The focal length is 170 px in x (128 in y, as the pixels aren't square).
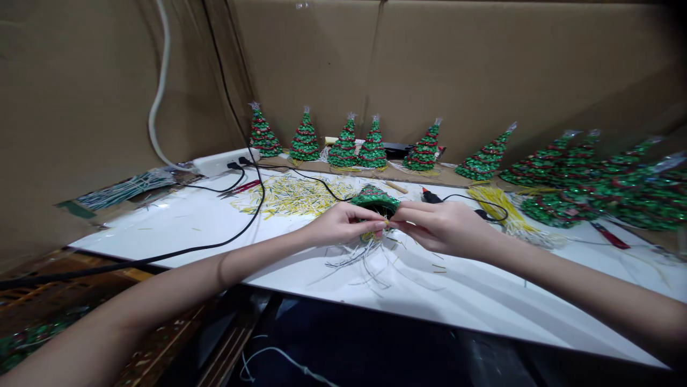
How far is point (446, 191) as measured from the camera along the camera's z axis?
0.462 meters

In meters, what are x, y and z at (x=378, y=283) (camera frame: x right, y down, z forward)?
(0.051, 0.163, 0.233)

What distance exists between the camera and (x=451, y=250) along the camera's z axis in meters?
0.174

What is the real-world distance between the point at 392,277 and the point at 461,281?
100 mm

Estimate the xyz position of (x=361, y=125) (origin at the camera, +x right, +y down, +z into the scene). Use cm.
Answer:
(6.5, -29.3, 53.6)

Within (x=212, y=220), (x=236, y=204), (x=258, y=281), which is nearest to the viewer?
(x=258, y=281)

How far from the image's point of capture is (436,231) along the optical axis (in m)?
0.172

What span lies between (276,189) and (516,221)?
515 mm

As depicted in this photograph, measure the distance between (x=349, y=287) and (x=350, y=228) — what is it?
0.109 m

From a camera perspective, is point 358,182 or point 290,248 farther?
point 358,182

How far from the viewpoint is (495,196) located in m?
0.412

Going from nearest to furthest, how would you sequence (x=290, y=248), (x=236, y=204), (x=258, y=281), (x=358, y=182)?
(x=290, y=248)
(x=258, y=281)
(x=236, y=204)
(x=358, y=182)

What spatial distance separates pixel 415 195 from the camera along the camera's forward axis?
0.438 meters

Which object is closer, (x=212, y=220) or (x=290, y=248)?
(x=290, y=248)

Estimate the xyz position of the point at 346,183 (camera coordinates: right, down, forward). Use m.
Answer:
(0.012, -0.041, 0.463)

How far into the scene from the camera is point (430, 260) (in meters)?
0.269

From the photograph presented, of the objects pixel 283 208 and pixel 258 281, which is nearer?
pixel 258 281

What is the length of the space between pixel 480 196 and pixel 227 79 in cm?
76.5

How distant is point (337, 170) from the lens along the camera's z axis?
517 mm

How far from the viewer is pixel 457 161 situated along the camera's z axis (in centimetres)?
59.1

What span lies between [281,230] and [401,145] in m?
0.548

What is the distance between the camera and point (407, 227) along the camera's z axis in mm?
205

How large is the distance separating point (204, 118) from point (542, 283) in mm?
673
